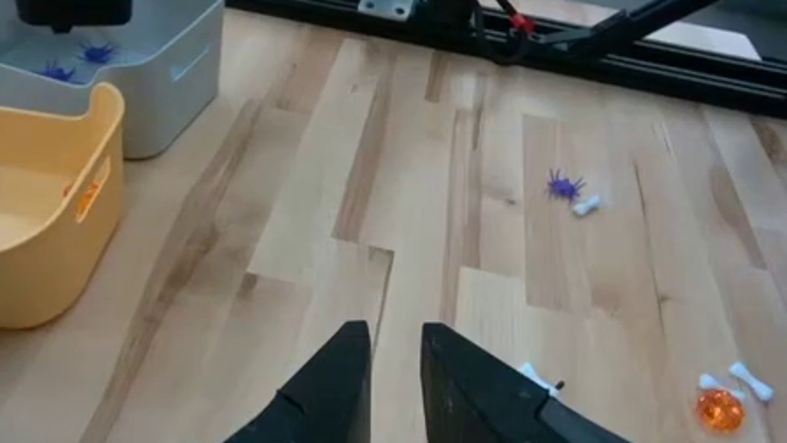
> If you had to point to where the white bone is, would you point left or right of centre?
Right.
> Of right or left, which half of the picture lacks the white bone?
Left.
